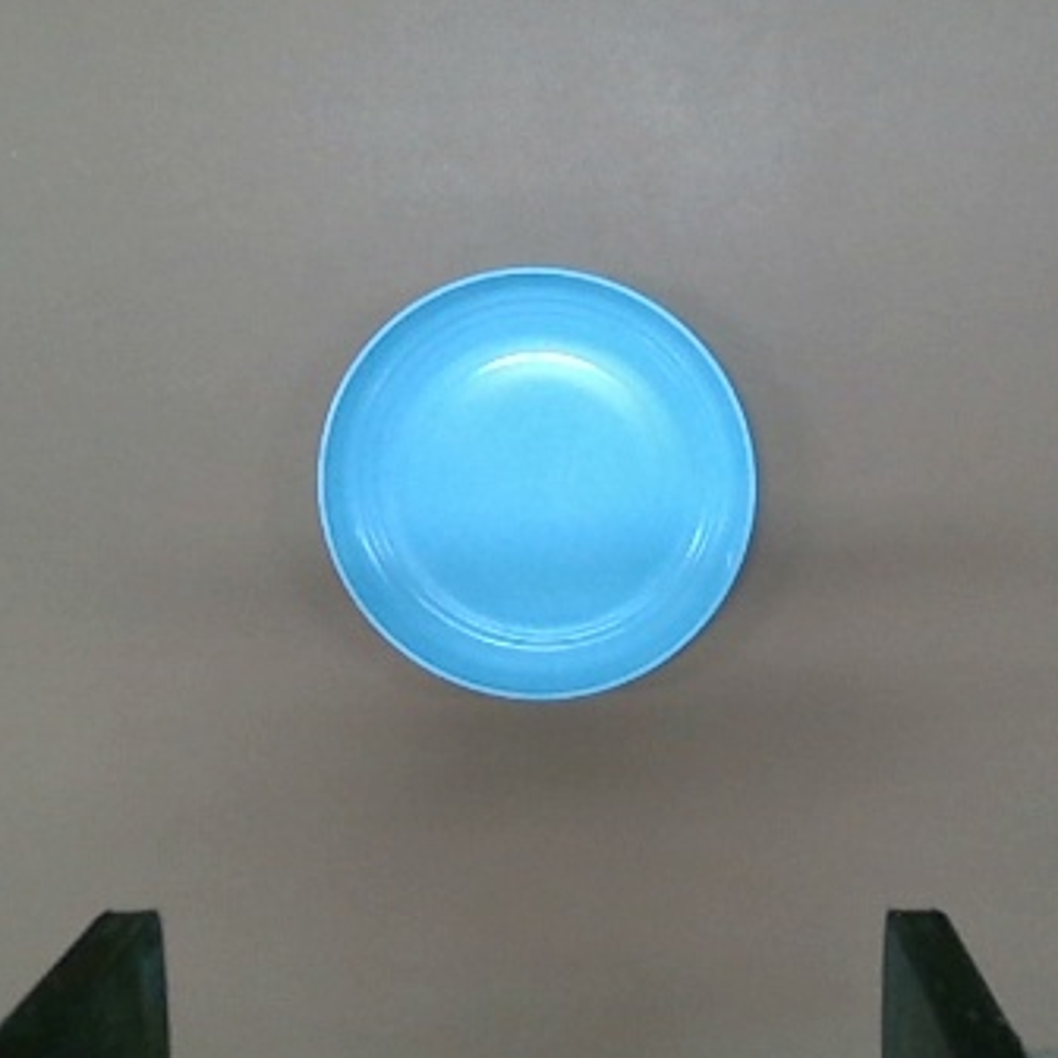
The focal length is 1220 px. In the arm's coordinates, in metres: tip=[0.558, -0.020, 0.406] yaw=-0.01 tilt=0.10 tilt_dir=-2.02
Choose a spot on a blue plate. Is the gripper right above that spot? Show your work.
Blue plate: pixel (536, 486)
Going straight down, the gripper lands at: (618, 456)
Error right in the picture ≈ -0.039 m
Error up in the picture ≈ -0.013 m
Picture right, in the arm's axes = (cos(yaw), sin(yaw)) = (cos(-0.01), sin(-0.01)) = (1.000, -0.010)
Picture up, in the arm's axes = (-sin(yaw), cos(yaw)) = (0.010, 1.000)
Move = error right * picture right + error up * picture up = -0.039 * (1.000, -0.010) + (-0.013) * (0.010, 1.000) = (-0.039, -0.013) m
New position = tip + move = (0.558, -0.020) + (-0.039, -0.013) = (0.519, -0.033) m
Length of the move = sqrt((-0.039)^2 + (-0.013)^2) = 0.041 m
Lined up (within 0.02 m)? 0.041 >= 0.02, so no
